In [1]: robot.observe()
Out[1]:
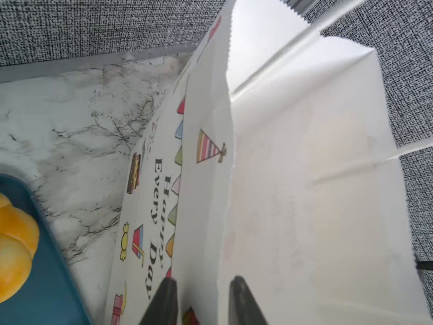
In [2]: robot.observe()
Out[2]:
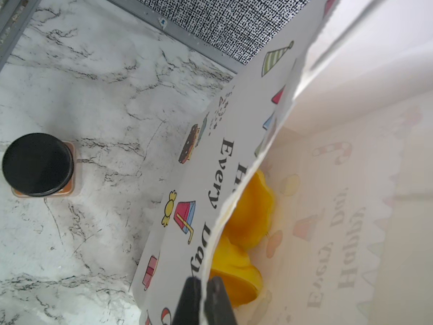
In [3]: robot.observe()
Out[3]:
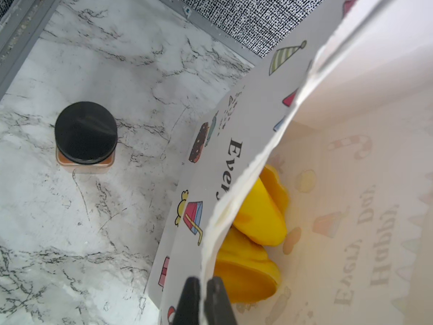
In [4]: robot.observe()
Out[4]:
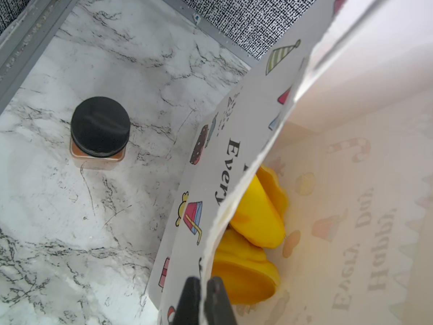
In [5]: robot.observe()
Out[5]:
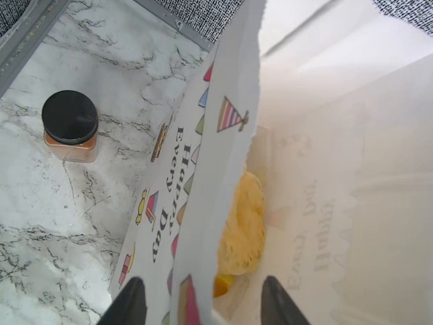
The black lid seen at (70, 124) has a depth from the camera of 194mm.
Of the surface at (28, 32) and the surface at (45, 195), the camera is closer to the surface at (45, 195).
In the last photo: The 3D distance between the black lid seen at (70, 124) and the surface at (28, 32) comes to 237mm.
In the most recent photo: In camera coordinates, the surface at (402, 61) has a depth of 159mm.
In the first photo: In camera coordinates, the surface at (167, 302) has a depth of 79mm.
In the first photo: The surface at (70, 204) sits 271mm from the camera.
